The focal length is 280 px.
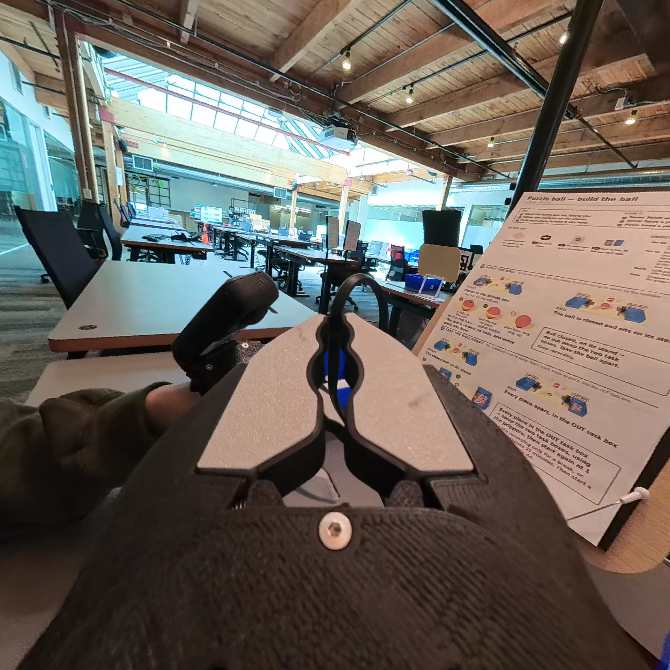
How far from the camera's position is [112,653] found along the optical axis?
0.124 ft

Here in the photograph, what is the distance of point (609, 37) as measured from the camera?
3.005 m

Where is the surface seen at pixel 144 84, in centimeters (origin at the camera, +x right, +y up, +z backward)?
(-317.2, 416.7, -468.4)

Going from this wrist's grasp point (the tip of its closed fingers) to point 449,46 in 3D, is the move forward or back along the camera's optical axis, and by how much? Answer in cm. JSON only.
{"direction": "forward", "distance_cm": 308.7}

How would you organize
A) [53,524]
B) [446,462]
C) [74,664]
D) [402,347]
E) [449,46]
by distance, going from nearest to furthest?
[74,664], [446,462], [402,347], [53,524], [449,46]

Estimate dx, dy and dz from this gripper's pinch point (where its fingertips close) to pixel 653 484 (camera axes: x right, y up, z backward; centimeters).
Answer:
(30.6, -15.1, -12.6)

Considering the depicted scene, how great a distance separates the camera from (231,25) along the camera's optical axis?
3.736 metres

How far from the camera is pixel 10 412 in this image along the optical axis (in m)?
0.283

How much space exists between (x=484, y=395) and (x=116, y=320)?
90.5cm

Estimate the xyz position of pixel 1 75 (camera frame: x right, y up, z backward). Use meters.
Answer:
(-4.864, 3.794, -4.105)

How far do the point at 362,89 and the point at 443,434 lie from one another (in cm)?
588.6

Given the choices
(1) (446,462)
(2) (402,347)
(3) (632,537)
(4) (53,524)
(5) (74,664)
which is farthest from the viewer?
(4) (53,524)

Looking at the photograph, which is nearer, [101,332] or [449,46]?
[101,332]

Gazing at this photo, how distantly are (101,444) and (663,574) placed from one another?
0.687m

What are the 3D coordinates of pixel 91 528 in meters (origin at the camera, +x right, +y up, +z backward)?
(-0.273, -0.216, -0.315)

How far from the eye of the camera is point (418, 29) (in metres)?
3.331

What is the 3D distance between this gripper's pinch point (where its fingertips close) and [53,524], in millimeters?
415

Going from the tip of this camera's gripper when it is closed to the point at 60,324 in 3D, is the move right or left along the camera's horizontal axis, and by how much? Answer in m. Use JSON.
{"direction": "left", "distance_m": 0.685}

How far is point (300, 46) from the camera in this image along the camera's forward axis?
3.589 meters

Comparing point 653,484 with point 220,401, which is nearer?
point 220,401

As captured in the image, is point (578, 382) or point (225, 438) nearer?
point (225, 438)

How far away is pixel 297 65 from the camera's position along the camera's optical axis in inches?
172.69

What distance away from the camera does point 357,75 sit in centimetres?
447.0

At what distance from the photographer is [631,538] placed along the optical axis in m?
0.266

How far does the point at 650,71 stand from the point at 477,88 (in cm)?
194.1

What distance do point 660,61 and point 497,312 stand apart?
403.9cm

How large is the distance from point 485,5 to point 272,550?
4673 mm
